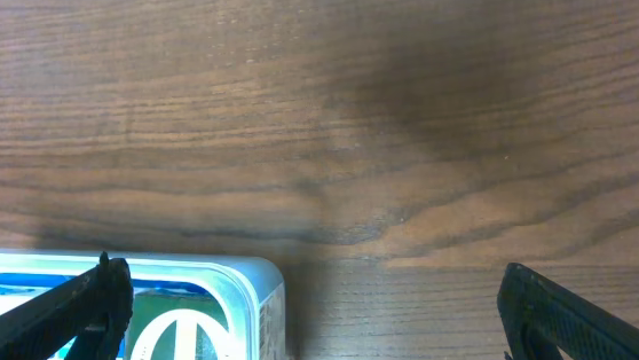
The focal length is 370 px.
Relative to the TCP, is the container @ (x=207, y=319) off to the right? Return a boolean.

false

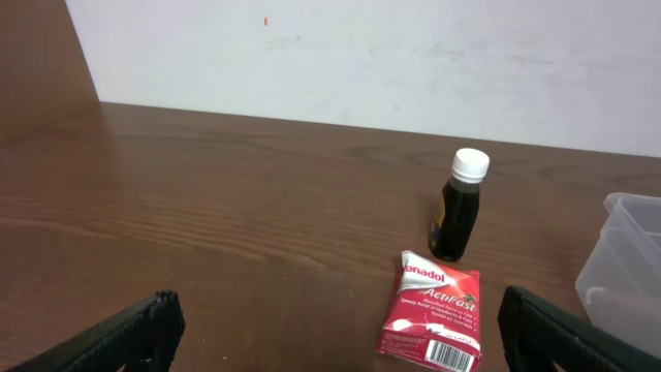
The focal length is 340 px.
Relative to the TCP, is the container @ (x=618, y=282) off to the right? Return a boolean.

true

